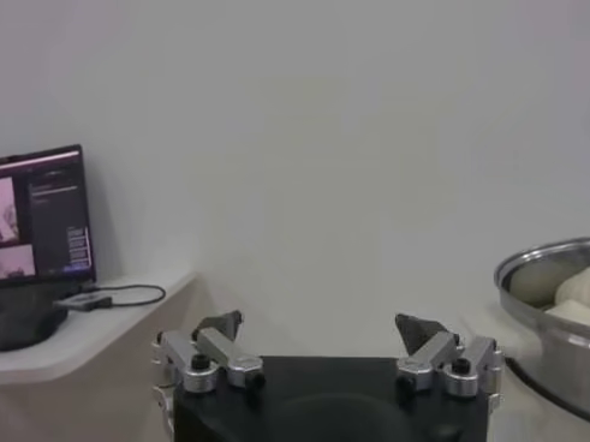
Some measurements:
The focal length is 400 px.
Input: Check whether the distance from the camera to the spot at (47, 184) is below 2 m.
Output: Yes
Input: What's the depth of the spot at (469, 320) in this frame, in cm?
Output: 37.4 cm
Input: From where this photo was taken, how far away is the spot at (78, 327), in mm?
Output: 509 mm
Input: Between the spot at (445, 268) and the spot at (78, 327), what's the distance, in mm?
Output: 560 mm
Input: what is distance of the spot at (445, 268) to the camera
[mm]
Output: 669 mm
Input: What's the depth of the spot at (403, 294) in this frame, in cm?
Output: 68.6 cm
